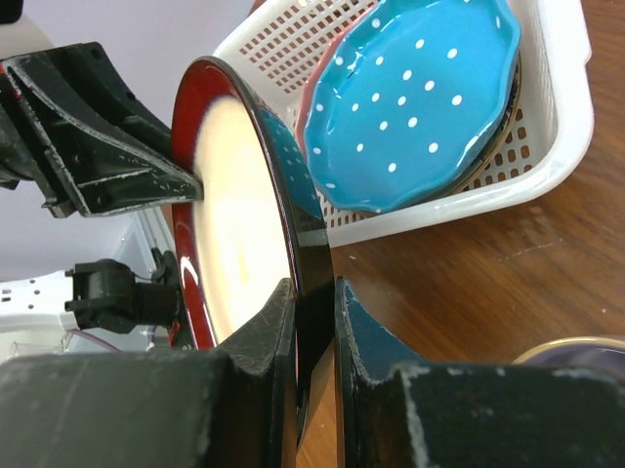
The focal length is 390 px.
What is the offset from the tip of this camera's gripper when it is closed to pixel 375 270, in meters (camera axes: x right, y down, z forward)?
(0.053, 0.011, 0.212)

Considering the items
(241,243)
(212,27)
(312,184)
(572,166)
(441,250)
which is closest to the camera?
(312,184)

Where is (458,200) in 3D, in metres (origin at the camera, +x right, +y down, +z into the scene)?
(0.075, -0.021, 0.207)

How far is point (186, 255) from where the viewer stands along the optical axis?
275mm

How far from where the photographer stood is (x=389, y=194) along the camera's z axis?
0.970ft

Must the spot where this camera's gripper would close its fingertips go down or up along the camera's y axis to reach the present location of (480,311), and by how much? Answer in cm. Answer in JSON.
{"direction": "down", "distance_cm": 3.6}

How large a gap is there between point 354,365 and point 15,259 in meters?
0.876

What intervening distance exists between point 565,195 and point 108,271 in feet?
1.665

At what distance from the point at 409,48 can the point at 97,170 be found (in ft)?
0.837

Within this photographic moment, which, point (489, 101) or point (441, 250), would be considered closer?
point (489, 101)

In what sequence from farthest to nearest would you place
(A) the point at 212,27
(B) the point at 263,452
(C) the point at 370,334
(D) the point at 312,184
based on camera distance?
1. (A) the point at 212,27
2. (D) the point at 312,184
3. (C) the point at 370,334
4. (B) the point at 263,452

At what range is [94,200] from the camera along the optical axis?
0.251 meters

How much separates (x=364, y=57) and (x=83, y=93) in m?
0.235

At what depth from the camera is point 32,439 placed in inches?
1.18

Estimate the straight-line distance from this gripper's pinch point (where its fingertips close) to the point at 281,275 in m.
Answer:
0.028

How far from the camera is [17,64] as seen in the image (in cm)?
20.5

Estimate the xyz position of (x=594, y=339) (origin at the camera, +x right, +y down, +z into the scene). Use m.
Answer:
(0.172, 0.063, 0.239)

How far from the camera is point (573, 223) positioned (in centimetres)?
25.9

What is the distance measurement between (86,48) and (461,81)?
0.252 m

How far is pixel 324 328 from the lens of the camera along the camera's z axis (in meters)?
0.124

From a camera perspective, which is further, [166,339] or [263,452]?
[166,339]

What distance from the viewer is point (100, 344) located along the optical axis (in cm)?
74.9

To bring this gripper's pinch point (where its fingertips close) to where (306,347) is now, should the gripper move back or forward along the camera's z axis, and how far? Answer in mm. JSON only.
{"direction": "back", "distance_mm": 34}

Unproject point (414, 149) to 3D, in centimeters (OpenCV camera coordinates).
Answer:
(7.1, -6.8, 29.0)

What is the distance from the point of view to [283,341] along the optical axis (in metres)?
0.086

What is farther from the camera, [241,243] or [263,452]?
[241,243]

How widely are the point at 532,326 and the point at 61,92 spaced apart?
334mm
